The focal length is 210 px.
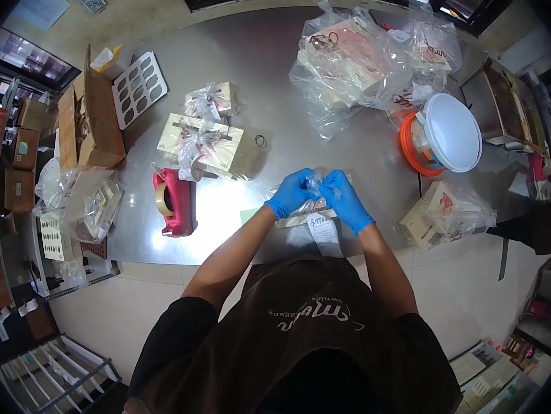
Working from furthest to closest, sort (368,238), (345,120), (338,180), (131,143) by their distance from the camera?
1. (131,143)
2. (345,120)
3. (338,180)
4. (368,238)

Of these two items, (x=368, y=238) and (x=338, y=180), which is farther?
(x=338, y=180)

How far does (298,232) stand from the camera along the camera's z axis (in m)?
0.606

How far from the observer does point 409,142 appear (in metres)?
0.548

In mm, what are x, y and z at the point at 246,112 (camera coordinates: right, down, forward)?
(-91, -298, 616)

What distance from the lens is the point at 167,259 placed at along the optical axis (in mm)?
648

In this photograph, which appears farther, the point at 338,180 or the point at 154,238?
the point at 154,238

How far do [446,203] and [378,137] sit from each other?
300 millimetres

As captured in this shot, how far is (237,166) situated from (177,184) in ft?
0.620

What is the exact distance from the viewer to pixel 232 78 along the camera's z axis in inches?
25.03

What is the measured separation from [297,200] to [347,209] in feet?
0.371

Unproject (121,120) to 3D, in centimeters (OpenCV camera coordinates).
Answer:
(-63.0, -35.4, 64.0)

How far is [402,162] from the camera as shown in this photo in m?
0.587

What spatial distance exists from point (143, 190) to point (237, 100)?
447 millimetres

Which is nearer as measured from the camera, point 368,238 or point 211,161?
point 368,238

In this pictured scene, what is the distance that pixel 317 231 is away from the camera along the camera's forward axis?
1.732 ft

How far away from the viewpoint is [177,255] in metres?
0.648

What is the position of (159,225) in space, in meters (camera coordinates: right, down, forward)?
(-0.394, 0.065, 0.640)

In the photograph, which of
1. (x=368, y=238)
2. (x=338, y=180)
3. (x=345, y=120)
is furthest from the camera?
(x=345, y=120)

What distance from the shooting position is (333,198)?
445 millimetres

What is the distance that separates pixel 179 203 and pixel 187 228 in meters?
0.082

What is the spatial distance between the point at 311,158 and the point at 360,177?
0.522ft

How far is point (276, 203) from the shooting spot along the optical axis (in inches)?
18.08
